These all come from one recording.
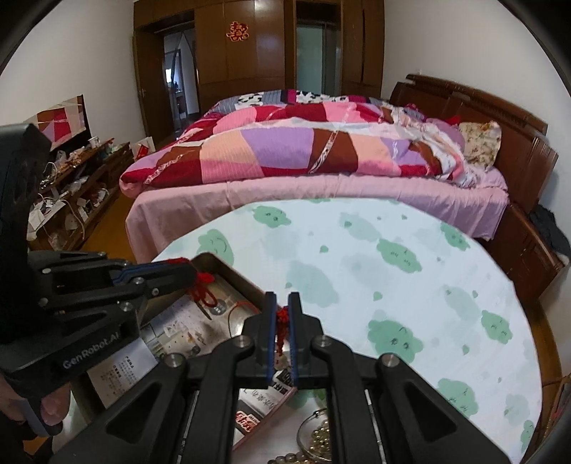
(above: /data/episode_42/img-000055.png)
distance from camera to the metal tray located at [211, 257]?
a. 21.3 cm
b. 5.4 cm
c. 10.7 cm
a
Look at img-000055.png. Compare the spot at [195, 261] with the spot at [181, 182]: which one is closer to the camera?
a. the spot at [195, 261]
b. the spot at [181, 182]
a
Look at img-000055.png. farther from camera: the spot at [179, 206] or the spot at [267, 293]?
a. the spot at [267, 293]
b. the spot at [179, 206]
b
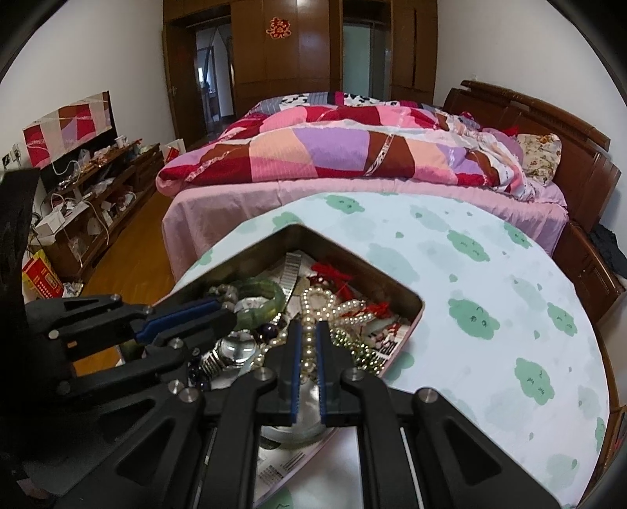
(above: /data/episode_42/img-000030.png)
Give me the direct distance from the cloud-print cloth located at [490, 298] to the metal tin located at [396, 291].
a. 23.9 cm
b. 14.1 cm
b
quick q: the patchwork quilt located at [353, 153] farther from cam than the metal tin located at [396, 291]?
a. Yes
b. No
a
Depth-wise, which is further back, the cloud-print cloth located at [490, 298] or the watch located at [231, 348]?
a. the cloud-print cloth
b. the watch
a
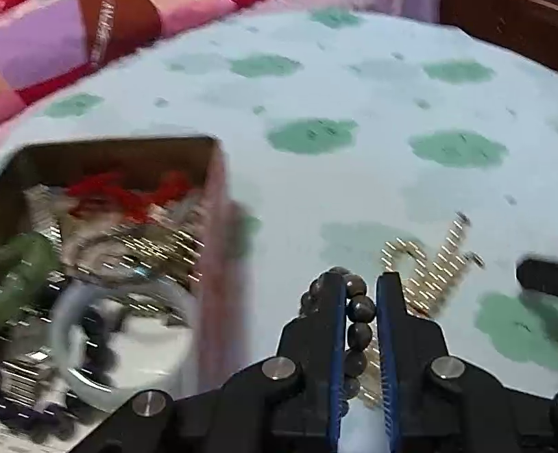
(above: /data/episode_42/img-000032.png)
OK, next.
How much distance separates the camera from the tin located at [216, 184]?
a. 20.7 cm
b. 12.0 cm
a
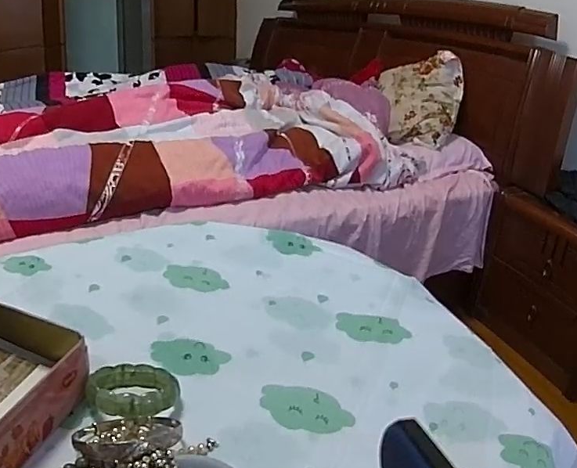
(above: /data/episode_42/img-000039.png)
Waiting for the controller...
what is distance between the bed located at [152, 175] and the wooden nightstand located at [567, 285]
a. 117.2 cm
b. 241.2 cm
a
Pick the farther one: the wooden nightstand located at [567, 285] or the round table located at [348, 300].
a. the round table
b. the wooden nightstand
b
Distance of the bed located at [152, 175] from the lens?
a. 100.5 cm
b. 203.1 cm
a
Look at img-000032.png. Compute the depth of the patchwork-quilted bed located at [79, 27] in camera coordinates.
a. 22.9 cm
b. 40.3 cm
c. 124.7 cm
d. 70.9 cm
d
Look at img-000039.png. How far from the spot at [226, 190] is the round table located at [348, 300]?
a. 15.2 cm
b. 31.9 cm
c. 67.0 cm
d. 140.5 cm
c
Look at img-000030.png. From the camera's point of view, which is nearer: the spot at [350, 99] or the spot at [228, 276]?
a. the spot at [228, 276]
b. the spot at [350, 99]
a
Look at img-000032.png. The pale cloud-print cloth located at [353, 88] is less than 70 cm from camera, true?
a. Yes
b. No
a
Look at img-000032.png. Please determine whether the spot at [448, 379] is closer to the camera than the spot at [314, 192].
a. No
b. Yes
b
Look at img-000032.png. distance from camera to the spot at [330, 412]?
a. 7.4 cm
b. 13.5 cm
a
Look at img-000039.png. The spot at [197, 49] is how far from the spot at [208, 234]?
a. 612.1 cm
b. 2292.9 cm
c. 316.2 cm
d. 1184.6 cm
c
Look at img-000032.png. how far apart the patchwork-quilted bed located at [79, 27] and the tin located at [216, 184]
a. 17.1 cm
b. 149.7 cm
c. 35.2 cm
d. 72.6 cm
d
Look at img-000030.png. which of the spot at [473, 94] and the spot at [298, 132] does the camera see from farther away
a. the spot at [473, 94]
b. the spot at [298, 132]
a
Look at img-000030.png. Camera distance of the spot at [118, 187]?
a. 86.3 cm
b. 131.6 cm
b
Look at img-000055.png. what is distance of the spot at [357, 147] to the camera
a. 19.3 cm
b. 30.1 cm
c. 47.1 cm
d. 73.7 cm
d
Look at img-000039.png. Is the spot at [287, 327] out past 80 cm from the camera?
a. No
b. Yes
a
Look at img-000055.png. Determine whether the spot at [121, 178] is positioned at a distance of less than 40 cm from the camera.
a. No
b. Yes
a
